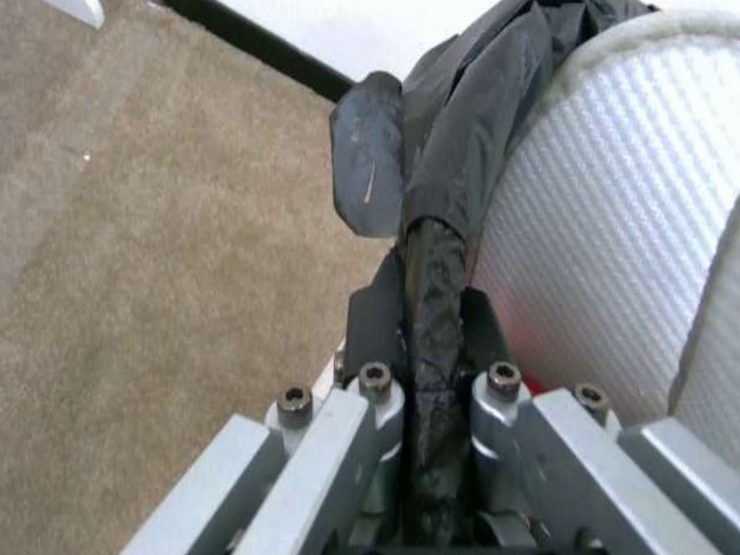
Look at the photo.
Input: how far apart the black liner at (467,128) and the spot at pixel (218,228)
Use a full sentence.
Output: The black liner at (467,128) and the spot at pixel (218,228) are 0.548 metres apart.
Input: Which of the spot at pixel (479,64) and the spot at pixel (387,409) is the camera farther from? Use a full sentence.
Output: Of the two, the spot at pixel (479,64) and the spot at pixel (387,409), the farther is the spot at pixel (479,64).
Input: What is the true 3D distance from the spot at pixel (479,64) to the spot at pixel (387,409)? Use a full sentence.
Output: Between the spot at pixel (479,64) and the spot at pixel (387,409), the distance is 0.079 metres.
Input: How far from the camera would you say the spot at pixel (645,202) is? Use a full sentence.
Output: Seen from the camera, the spot at pixel (645,202) lies at a depth of 0.128 metres.
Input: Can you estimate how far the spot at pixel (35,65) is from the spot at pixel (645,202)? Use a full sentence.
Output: The spot at pixel (645,202) and the spot at pixel (35,65) are 0.754 metres apart.
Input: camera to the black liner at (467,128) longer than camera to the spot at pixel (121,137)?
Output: no
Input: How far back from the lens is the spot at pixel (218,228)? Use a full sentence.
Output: Seen from the camera, the spot at pixel (218,228) lies at a depth of 0.595 metres.
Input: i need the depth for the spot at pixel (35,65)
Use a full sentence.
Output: The spot at pixel (35,65) lies at roughly 0.576 metres from the camera.
